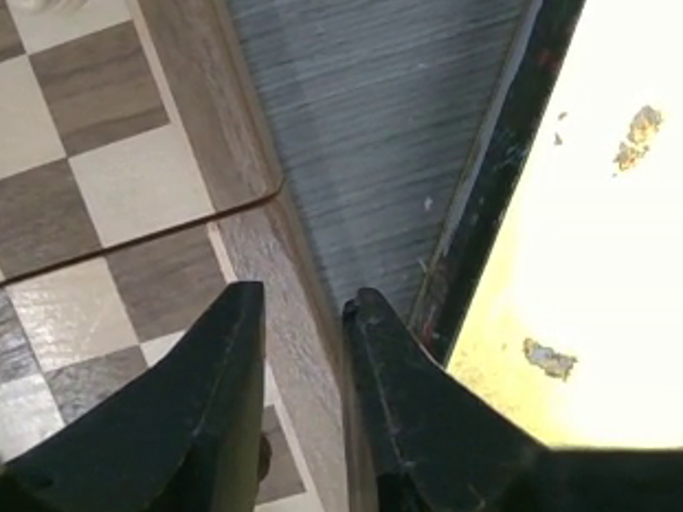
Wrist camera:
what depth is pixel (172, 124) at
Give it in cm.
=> It's 25.6 cm away.
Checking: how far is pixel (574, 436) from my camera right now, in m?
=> 0.307 m from the camera.
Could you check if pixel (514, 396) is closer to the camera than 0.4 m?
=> yes
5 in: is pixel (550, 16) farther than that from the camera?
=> yes
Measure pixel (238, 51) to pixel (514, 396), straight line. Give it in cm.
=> It's about 13.7 cm.
